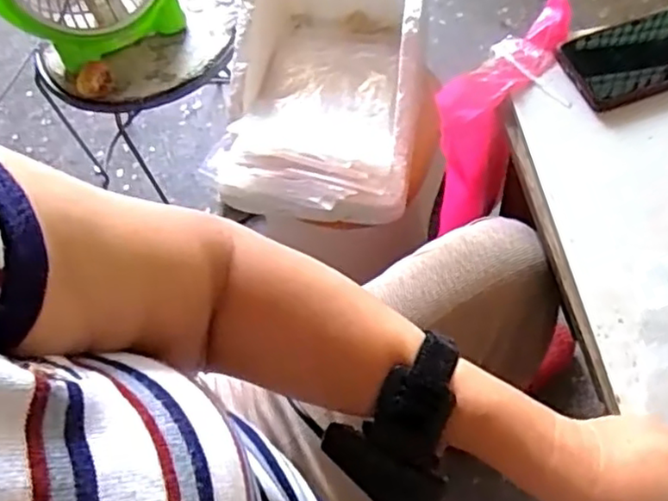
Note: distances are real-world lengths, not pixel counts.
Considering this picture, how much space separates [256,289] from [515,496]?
629mm

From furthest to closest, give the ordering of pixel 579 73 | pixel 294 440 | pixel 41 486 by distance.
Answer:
1. pixel 579 73
2. pixel 294 440
3. pixel 41 486

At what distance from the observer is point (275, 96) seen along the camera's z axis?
77.2cm

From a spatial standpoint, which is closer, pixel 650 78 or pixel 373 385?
pixel 373 385

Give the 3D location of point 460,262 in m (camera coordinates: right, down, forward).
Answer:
(0.097, 0.008, 0.468)

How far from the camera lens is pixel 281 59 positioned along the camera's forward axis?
0.810m

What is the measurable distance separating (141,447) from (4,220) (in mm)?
89

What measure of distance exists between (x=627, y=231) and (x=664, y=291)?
5.0cm

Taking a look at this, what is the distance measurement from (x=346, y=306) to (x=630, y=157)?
282mm

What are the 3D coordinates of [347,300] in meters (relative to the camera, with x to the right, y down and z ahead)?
(0.009, 0.025, 0.328)

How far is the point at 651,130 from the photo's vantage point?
0.476 m

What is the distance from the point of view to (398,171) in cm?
69.3

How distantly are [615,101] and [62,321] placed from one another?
0.431 meters

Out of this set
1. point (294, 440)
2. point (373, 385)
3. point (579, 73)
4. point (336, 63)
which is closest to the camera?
point (373, 385)

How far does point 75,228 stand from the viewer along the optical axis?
0.246 meters

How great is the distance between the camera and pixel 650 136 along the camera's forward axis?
0.474 m

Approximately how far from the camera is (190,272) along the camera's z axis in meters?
0.301

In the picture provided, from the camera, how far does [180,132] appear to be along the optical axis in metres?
1.177

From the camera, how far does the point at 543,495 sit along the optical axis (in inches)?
11.98

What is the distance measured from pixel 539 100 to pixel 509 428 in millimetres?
300

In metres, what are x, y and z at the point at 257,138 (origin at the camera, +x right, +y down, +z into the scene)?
(-0.084, -0.130, 0.727)

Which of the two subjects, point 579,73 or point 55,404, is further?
point 579,73
